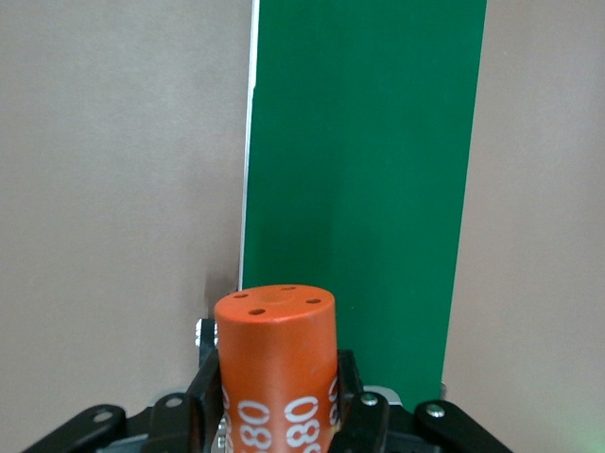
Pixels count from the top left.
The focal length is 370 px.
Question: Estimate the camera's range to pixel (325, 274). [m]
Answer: 0.23

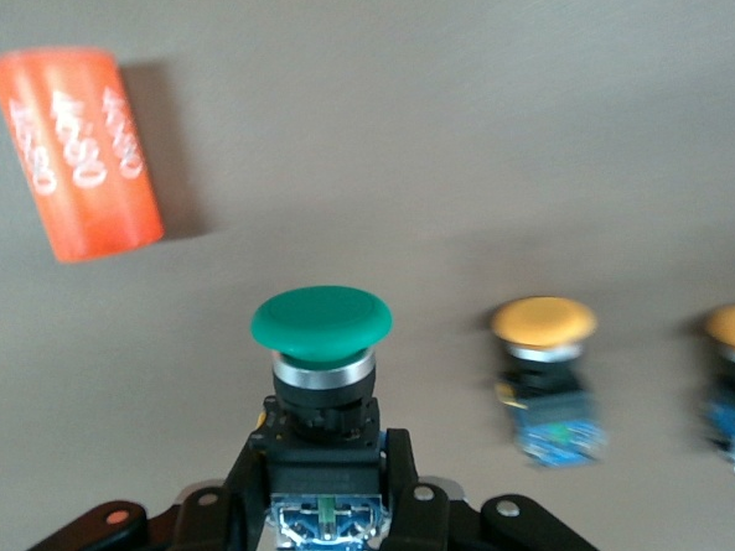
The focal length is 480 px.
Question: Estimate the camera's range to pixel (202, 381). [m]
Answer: 0.26

